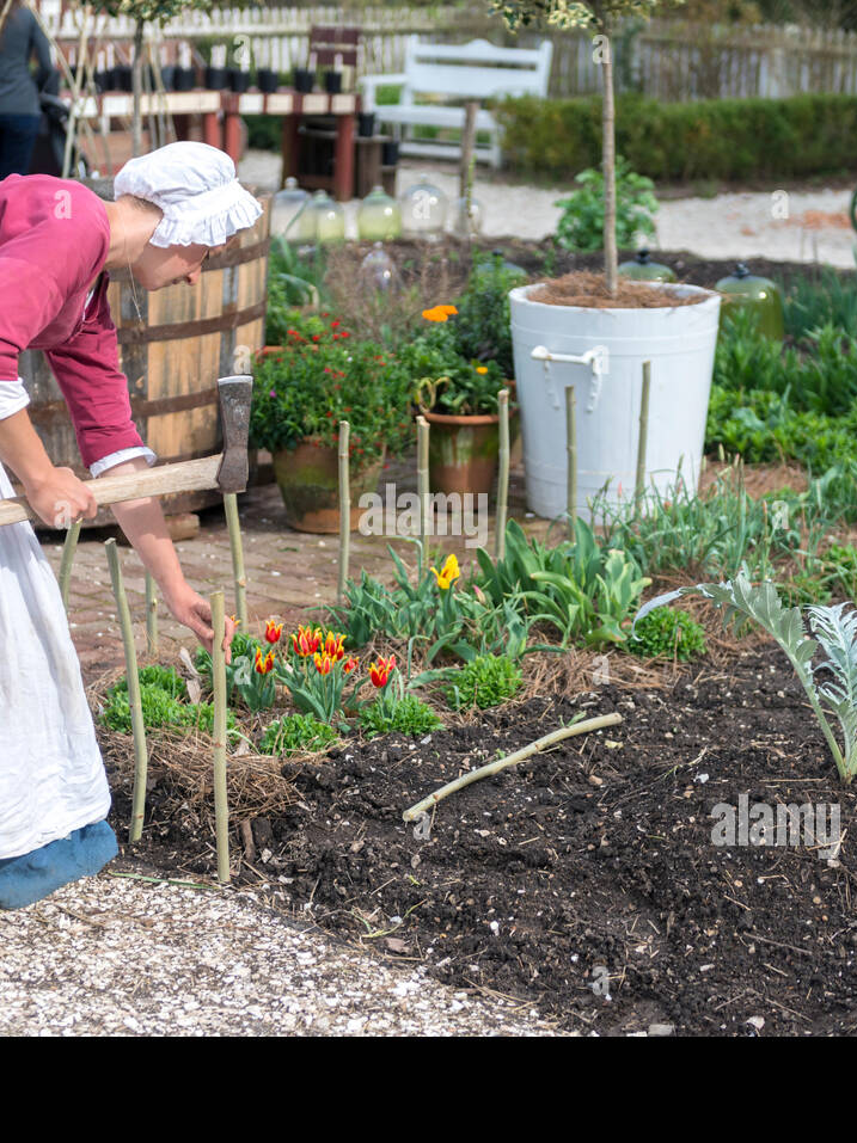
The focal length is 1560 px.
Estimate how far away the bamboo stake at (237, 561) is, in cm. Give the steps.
Opposite edges: (229, 492), (246, 630)
True size ≈ 26.6 cm
Size in the image = sqrt((246 - 229)^2 + (630 - 492)^2) = 139 px
Depth = focal length * true size / size in the image = 1560 * 26.6 / 139 = 298.5 cm
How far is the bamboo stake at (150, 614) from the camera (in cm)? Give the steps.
Opposite edges: (150, 574), (152, 656)
True size ≈ 18.1 cm
Size in the image = sqrt((152 - 150)^2 + (656 - 574)^2) = 82 px
Depth = focal length * true size / size in the image = 1560 * 18.1 / 82 = 344.3 cm
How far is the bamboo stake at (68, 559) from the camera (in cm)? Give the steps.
Opposite edges: (78, 521), (65, 606)
True size ≈ 16.8 cm
Size in the image = sqrt((78 - 65)^2 + (606 - 521)^2) = 86 px
Depth = focal length * true size / size in the image = 1560 * 16.8 / 86 = 304.7 cm
